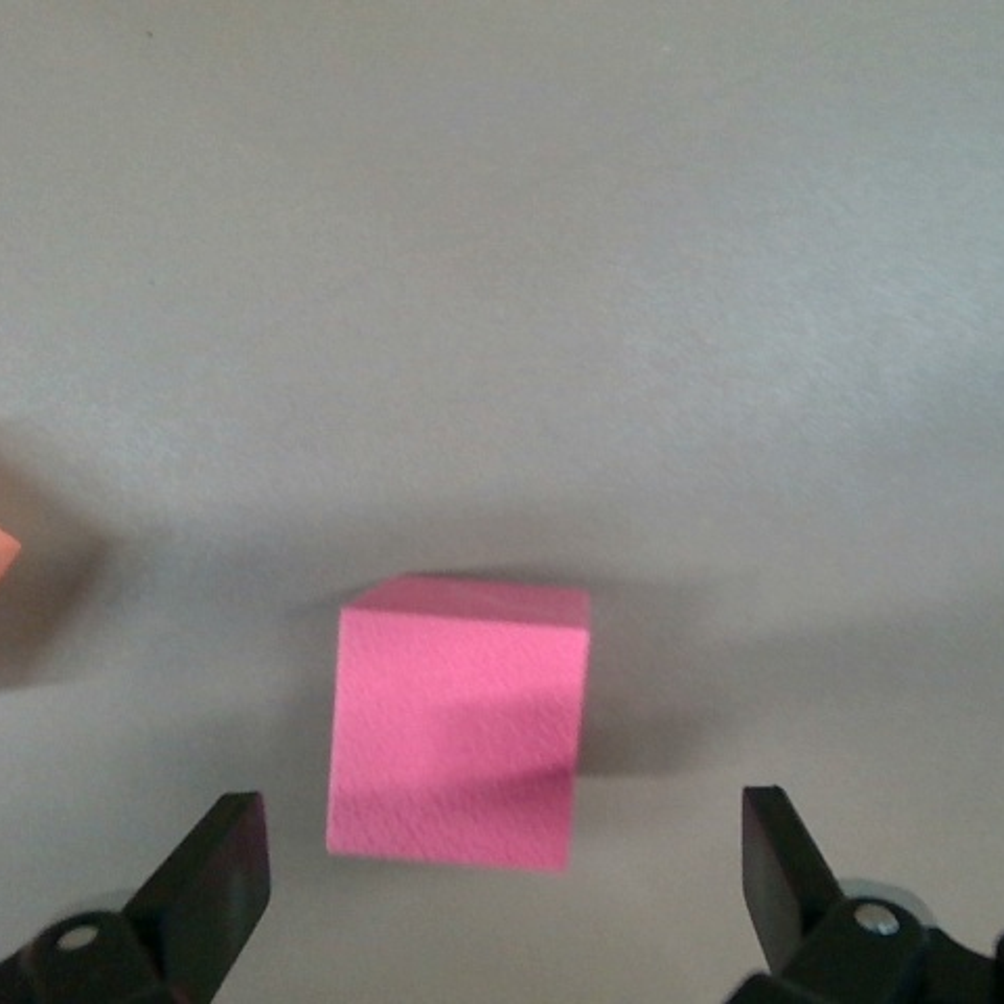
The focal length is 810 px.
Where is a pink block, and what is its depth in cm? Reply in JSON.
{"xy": [461, 670], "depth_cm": 19.0}
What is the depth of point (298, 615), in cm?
24.7
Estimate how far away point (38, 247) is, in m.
0.24
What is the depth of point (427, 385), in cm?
24.1
